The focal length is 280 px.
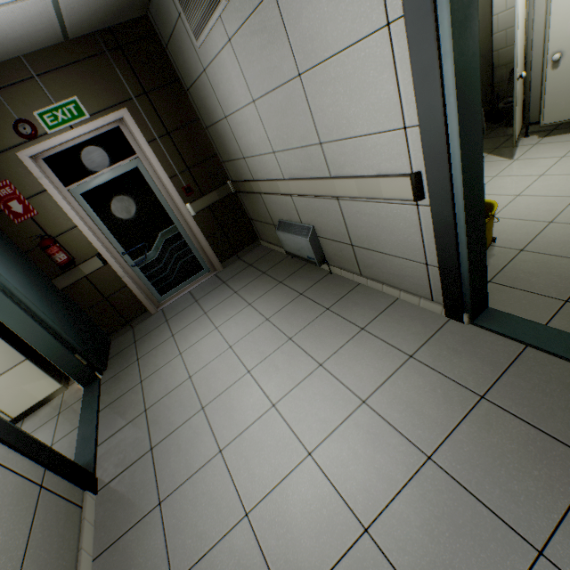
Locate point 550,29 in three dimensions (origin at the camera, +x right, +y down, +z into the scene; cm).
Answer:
(322, -309, 345)

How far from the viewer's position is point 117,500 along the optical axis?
213 centimetres

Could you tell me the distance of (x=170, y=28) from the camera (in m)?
3.22

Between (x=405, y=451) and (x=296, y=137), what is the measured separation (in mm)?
2520

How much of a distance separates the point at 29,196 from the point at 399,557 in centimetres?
477

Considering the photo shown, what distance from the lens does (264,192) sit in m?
3.67

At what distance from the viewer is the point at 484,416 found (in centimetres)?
164

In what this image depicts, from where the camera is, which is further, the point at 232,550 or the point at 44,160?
the point at 44,160

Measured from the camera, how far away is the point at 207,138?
4.20m

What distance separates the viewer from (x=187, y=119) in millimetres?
4008

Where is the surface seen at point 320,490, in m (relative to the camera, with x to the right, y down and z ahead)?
(0.21, 1.20, 1.66)

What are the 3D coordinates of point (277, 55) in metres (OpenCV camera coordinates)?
(-0.06, -1.73, 2.14)

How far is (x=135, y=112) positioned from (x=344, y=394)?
418 cm

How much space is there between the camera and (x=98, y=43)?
3338 mm

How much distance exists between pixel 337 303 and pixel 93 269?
3349 millimetres

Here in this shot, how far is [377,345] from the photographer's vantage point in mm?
2334

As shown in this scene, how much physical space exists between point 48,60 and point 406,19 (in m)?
3.91

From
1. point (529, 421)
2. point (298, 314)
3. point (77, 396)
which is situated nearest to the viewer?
point (529, 421)

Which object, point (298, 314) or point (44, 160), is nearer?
point (298, 314)

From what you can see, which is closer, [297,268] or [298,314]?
[298,314]

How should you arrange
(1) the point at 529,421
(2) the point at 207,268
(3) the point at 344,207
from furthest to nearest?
(2) the point at 207,268
(3) the point at 344,207
(1) the point at 529,421

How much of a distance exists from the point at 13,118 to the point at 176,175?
5.77 feet

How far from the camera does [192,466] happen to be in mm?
2109
